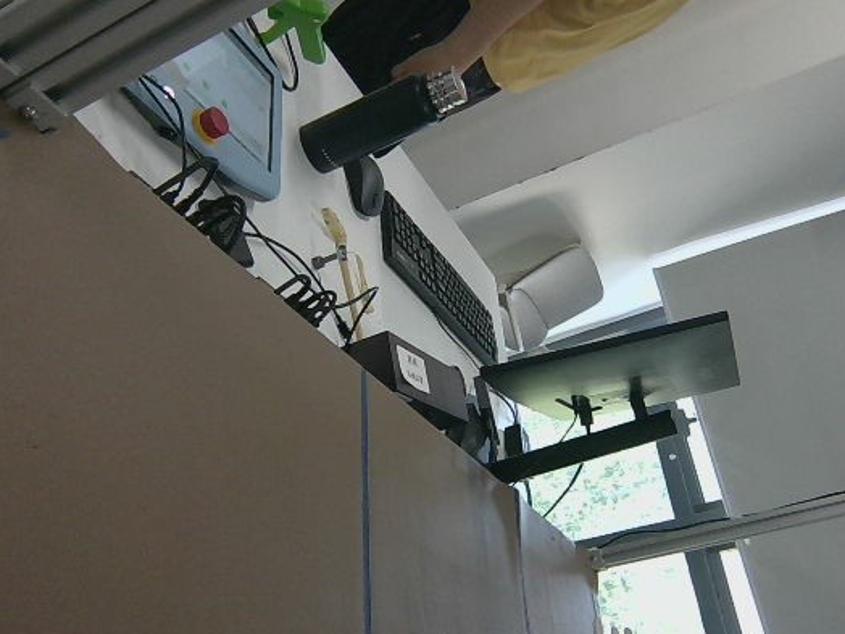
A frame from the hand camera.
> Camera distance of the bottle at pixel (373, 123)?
I'd say 98.6 centimetres.
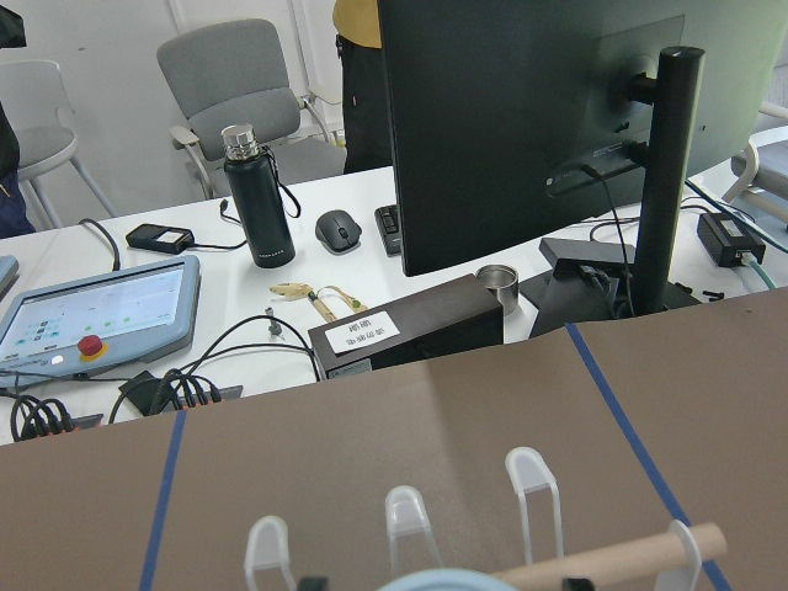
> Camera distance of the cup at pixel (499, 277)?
I'd say 77.2 centimetres.
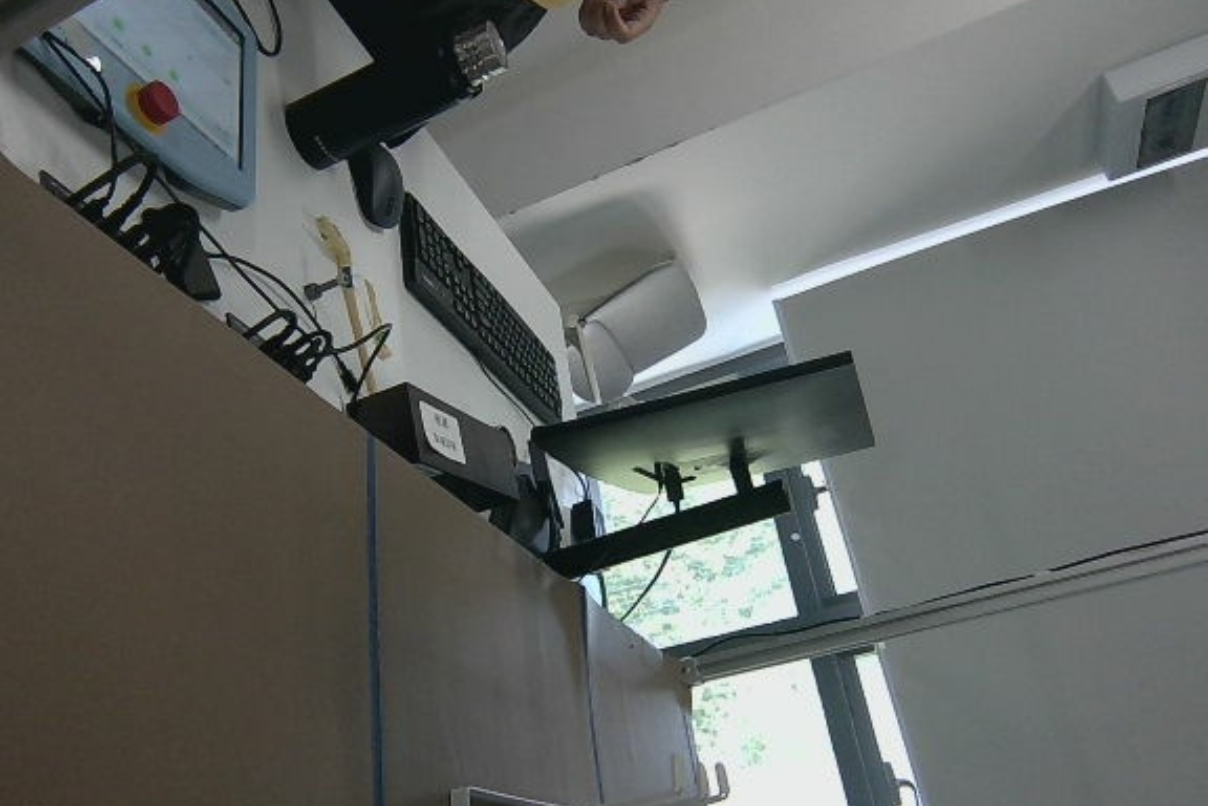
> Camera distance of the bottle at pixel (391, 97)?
I'd say 95.0 centimetres.
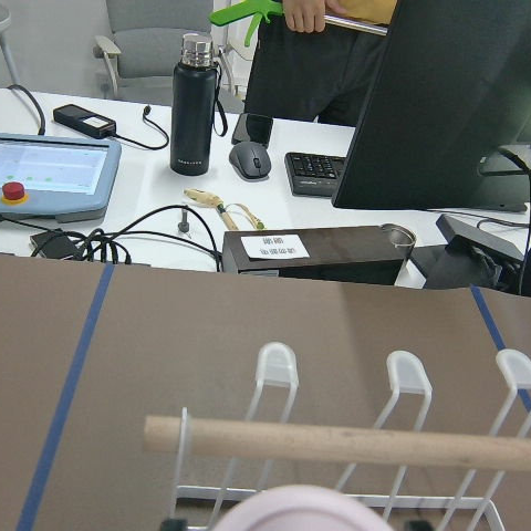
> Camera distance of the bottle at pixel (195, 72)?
I'd say 80.4 centimetres.
